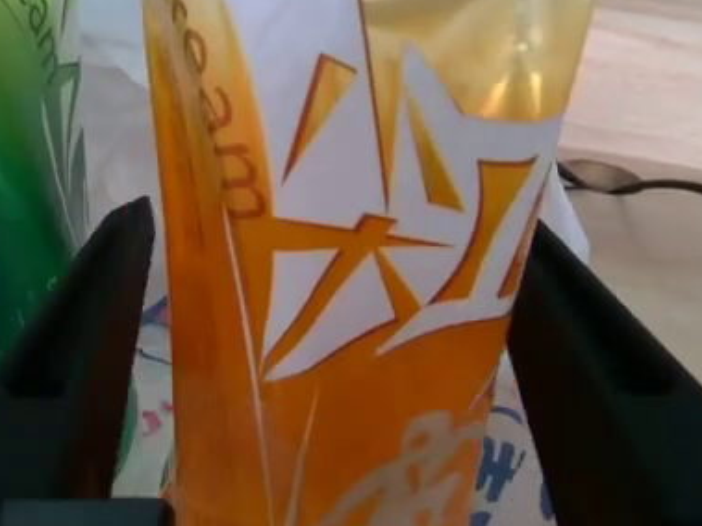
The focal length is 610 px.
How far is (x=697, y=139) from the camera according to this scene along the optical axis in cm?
37.5

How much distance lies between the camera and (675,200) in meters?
0.341

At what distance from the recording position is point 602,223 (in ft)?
1.016

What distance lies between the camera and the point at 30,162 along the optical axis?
95 millimetres

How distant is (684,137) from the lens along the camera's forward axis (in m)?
0.376

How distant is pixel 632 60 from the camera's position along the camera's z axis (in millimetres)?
359

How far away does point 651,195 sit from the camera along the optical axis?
342 mm
